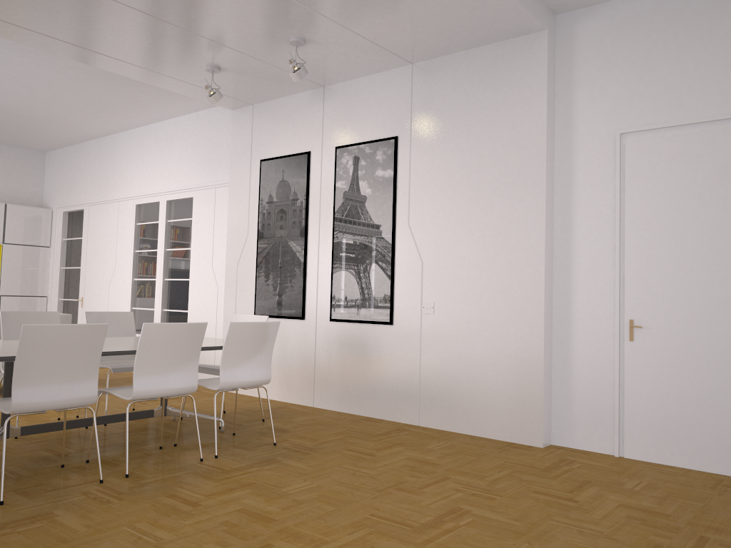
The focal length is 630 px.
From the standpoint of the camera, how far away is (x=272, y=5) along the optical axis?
4820 mm

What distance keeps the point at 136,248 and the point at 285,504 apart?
6.53m

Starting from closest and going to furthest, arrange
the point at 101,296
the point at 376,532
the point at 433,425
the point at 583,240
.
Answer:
the point at 376,532 < the point at 583,240 < the point at 433,425 < the point at 101,296

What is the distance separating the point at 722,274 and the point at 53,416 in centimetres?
549

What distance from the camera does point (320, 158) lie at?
661 centimetres

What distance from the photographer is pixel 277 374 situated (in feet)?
22.3

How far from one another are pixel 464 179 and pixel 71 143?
296 inches

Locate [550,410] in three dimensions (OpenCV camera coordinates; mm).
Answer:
(1463, 1189, 5017)

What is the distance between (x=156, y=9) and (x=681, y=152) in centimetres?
410

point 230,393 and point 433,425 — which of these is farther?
point 230,393

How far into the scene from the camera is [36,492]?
346 centimetres

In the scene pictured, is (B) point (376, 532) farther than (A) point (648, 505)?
No

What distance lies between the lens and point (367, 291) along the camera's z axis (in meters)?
6.07

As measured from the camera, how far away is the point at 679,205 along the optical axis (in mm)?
4529

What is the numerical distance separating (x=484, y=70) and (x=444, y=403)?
2.89 meters

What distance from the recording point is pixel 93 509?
3.23m

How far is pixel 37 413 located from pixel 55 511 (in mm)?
575

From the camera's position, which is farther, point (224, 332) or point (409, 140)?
point (224, 332)

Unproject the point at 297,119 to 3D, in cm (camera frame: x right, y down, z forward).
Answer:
(-74, -153, 686)

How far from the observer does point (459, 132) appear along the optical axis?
18.2 ft

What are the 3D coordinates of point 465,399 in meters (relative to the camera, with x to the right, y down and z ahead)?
(0.84, 1.18, 5.35)

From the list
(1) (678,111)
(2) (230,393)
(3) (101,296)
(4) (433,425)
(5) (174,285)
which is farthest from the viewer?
(3) (101,296)

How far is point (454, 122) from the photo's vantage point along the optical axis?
560 centimetres
